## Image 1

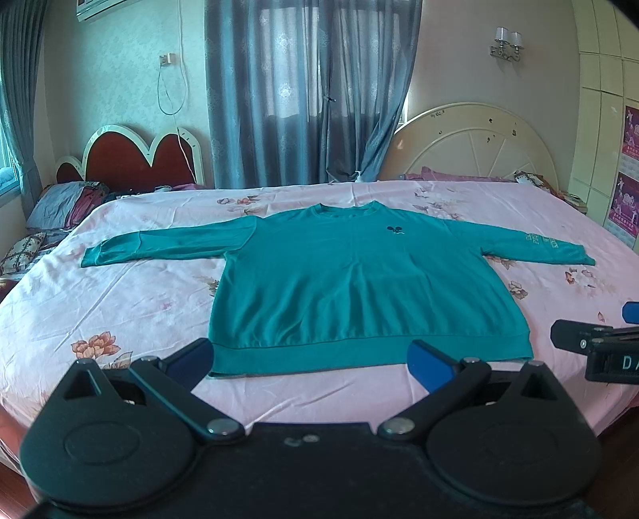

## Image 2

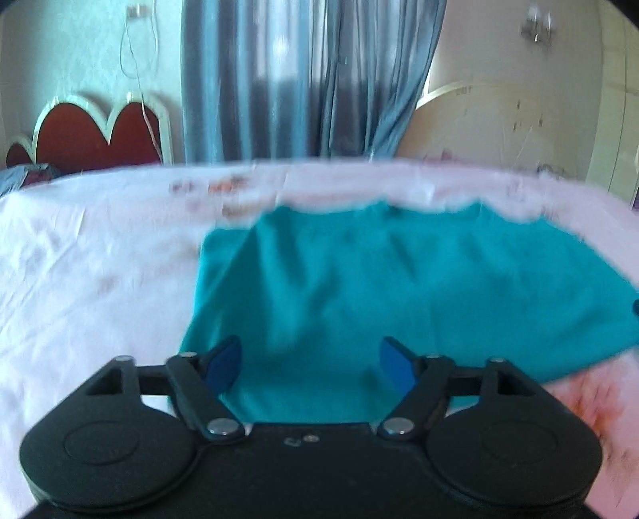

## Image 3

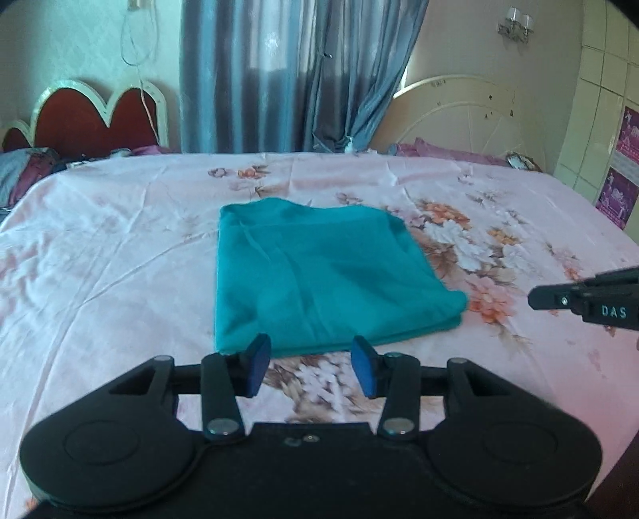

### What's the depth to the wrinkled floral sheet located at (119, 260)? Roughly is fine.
I'd say 339 millimeters.

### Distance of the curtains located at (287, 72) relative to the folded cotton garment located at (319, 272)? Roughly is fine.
Best guess: 1546 millimeters.

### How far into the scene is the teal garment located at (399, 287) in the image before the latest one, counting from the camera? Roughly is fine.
About 233 millimeters from the camera.

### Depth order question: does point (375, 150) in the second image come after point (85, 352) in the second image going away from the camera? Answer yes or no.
Yes

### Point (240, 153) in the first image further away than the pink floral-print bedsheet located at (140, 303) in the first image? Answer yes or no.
Yes

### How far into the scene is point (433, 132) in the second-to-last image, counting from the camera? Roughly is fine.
1508 millimeters.

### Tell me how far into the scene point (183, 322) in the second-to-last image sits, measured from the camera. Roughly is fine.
About 207 millimeters.

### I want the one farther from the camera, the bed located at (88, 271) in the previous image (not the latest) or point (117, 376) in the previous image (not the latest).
The more distant is the bed located at (88, 271) in the previous image (not the latest).

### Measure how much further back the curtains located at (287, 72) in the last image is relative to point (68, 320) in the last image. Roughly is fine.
The curtains located at (287, 72) in the last image sits 1132 millimeters further back.

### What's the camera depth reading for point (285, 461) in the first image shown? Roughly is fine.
About 51 millimeters from the camera.

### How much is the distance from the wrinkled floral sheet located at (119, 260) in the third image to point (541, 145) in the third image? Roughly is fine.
Straight line: 2965 millimeters.

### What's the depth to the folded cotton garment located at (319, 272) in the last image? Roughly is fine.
297 millimeters, roughly.

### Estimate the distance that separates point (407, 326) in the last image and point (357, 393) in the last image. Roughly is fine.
Roughly 85 millimeters.

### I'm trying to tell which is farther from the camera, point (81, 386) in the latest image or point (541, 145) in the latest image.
It would be point (541, 145) in the latest image.

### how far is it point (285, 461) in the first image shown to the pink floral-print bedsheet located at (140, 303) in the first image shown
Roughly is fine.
I get 492 millimeters.

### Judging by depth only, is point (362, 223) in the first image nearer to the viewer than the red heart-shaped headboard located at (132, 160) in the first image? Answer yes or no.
Yes

